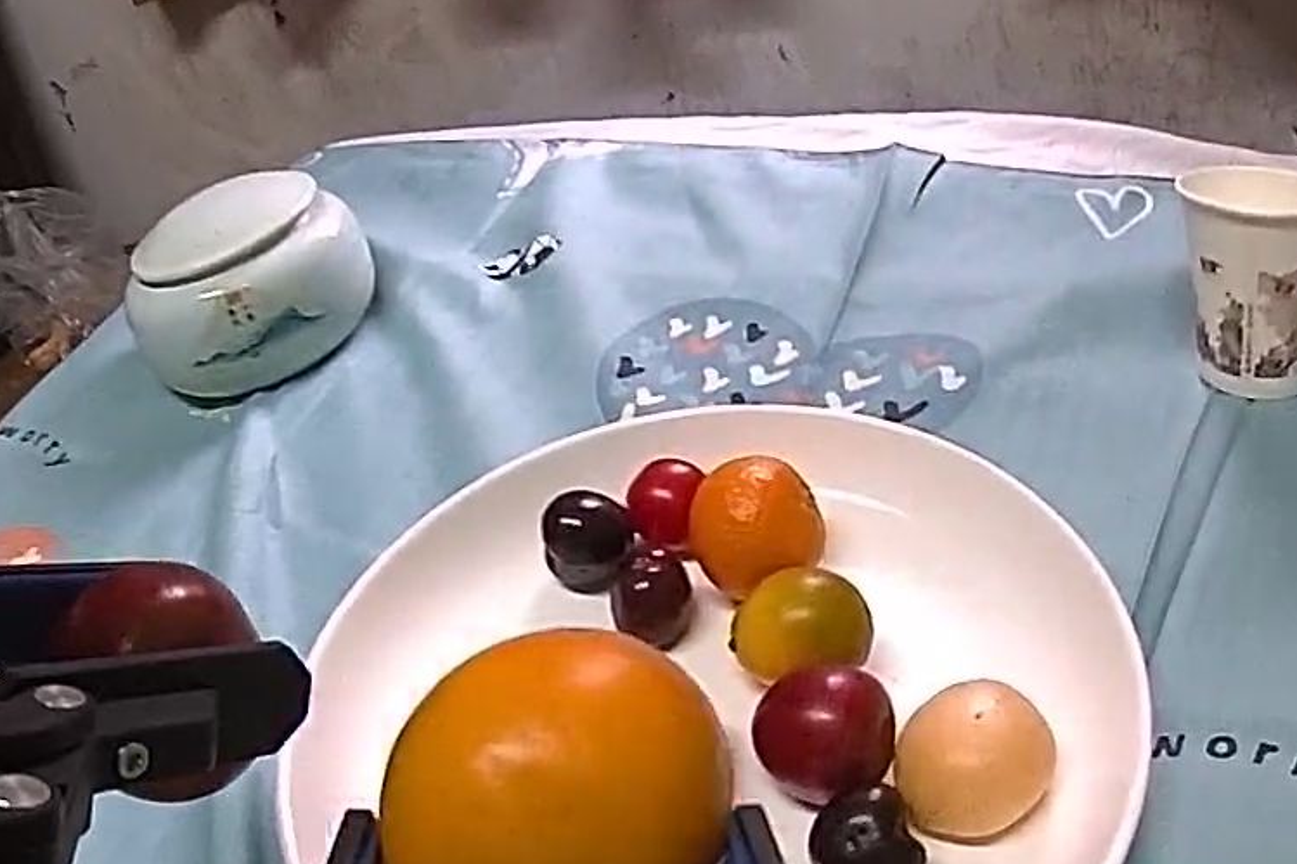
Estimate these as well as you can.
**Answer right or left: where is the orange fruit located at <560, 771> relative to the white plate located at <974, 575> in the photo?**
Left.

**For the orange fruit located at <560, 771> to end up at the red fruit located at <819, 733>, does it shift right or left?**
Right.

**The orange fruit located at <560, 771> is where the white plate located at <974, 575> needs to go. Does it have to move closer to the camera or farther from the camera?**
Closer.

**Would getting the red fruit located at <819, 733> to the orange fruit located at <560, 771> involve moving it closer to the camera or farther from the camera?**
Closer.

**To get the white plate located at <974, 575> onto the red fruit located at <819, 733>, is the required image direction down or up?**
Down.

